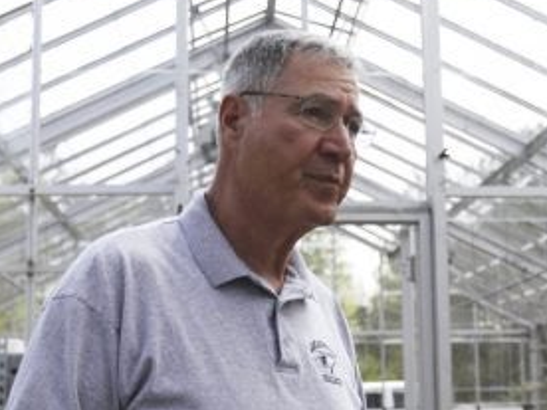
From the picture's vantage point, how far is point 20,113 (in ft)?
18.4

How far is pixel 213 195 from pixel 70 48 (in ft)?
15.3

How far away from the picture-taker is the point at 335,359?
132cm

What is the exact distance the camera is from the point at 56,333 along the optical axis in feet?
3.41

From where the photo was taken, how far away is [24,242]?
4.86m

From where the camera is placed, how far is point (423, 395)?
477cm

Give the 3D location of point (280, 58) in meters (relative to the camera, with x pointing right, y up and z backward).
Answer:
(0.01, 0.20, -1.28)

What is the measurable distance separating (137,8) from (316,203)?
508 cm

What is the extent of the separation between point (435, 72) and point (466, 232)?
0.87 m

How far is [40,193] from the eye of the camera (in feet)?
15.7

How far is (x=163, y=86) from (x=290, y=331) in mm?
5412

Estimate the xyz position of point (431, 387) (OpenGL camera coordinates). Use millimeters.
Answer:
(794, -919, -4679)

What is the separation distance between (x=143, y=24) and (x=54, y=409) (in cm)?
546

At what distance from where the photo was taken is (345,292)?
7.88 meters

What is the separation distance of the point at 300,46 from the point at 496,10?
4587 millimetres

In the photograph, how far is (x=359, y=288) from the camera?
25.8 feet

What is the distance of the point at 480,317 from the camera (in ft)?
16.8

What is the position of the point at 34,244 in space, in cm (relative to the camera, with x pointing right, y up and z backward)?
(-120, -20, -476)
